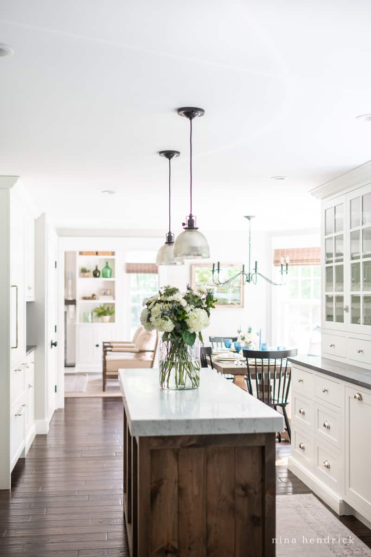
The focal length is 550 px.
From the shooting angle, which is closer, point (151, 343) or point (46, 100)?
point (46, 100)

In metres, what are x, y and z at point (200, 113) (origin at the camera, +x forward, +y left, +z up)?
(2.90, -0.08, 0.87)

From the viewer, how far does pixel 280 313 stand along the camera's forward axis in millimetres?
8930

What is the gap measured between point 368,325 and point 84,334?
7308 mm

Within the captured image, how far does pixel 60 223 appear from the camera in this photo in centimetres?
766

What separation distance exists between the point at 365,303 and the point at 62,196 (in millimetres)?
3137

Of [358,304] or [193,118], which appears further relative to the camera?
[358,304]

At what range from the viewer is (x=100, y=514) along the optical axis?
3.74m

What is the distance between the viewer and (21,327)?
4848 mm

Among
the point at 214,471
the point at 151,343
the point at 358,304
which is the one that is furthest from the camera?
the point at 151,343

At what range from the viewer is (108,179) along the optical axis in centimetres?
475

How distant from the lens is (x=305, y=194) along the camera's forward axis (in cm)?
559

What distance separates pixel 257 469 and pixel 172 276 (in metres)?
6.87

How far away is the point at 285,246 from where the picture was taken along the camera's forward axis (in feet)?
29.0

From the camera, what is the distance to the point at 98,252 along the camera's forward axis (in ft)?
35.2

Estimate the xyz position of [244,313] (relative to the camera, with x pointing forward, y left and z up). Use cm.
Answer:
(908, -97, -58)

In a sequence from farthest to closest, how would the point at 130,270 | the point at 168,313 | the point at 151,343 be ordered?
the point at 130,270, the point at 151,343, the point at 168,313

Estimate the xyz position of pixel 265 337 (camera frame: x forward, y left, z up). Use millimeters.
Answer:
(9000, -1299, -965)

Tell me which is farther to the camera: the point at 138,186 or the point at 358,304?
the point at 138,186

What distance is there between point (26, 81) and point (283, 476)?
3.54m

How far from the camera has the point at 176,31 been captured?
6.61ft

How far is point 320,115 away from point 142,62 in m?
1.13

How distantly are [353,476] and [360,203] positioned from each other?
197cm
